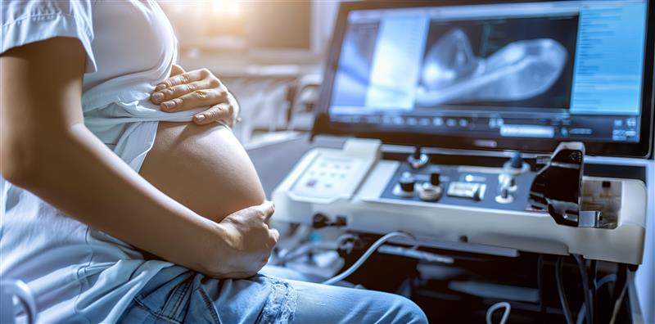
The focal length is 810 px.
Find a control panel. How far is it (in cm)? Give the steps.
Position in the image: (468, 201)
Edges: (282, 185), (642, 218)
Span in the image = sqrt((642 - 282)^2 + (218 - 185)^2) = 362 px
Physical span: about 58.0 cm
Depth = focal length * physical span / span in the image = 810 * 58.0 / 362 = 129.8 cm
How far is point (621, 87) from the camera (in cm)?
133.4
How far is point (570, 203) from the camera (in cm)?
120.1
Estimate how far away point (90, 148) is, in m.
0.913
